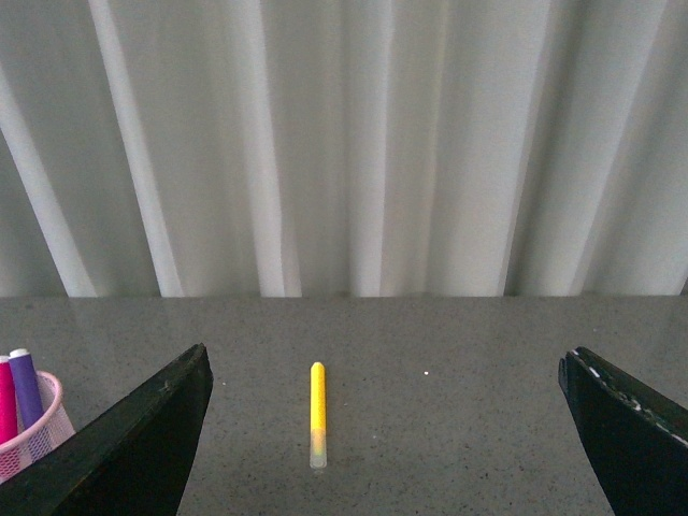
Prompt: Estimate, in the real 3D scene, the distance from the spot at <376, 212> to the spot at <667, 261>. Give it in millimetres. Format: JSON
Response: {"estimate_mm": 441}

Prompt: Is the separation between the spot at <476, 404> and the camera under 710 mm? Format: JSON
Response: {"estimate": true}

Prompt: Need to know if the spot at <629, 463> is further from the camera than the spot at <667, 261>. Format: JSON
Response: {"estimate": false}

Prompt: How far away from the viewer does the spot at <614, 319> sit, in millimetres? Format: JSON
Response: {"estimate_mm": 595}

Prompt: Camera distance of the spot at <582, 243>, in millimetres? Format: JSON
Response: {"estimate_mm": 605}

Prompt: Find the distance between the spot at <614, 319> and the spot at <511, 486>. Give it in millimetres. Format: JSON
Response: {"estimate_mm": 338}

Prompt: The spot at <376, 212> — depth, in millimetres? Format: JSON
Response: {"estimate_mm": 589}

Prompt: Camera distance of the spot at <511, 486>, in millimetres? Format: JSON
Response: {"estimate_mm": 378}

